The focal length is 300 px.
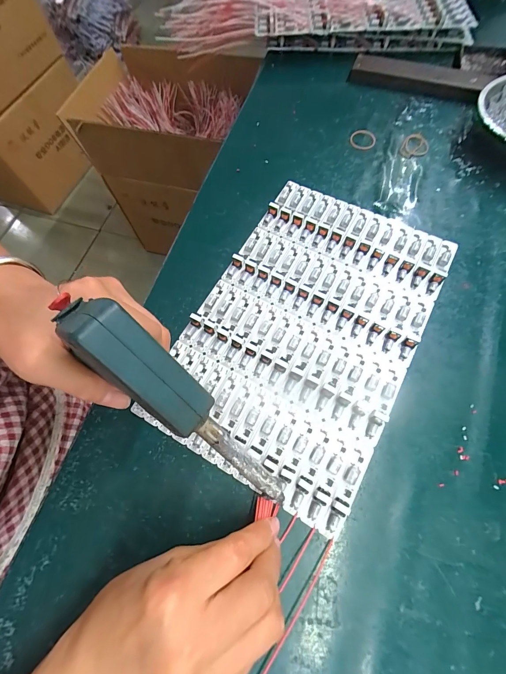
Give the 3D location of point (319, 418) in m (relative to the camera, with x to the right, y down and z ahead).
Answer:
(0.056, 0.069, 0.254)

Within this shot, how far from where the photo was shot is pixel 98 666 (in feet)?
0.509

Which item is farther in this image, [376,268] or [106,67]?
[106,67]

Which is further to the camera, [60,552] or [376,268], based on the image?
[376,268]

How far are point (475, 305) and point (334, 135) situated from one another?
0.268m

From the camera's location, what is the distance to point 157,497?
0.788ft

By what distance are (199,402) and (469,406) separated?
0.744 ft

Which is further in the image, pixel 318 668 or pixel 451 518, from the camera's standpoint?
pixel 451 518

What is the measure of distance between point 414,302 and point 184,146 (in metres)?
0.663

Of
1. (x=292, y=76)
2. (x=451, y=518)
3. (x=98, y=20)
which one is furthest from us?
(x=98, y=20)

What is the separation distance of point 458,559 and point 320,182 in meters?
0.377

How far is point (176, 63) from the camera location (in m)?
0.866

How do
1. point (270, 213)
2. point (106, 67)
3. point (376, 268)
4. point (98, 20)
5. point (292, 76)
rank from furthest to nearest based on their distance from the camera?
1. point (98, 20)
2. point (106, 67)
3. point (292, 76)
4. point (270, 213)
5. point (376, 268)

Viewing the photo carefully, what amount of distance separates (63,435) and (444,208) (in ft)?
1.520

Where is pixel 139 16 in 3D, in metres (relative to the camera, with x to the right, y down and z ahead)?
(-0.556, -1.576, 1.481)

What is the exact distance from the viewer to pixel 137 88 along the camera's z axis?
913 millimetres

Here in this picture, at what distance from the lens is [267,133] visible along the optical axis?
0.386 meters

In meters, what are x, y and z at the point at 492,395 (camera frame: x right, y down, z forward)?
(0.201, 0.049, 0.253)

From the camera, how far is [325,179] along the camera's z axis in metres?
0.358

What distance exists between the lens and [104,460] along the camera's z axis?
0.251 meters

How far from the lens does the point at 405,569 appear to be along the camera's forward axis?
21.5cm

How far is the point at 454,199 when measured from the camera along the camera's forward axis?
0.337 meters

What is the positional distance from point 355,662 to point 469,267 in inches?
13.23
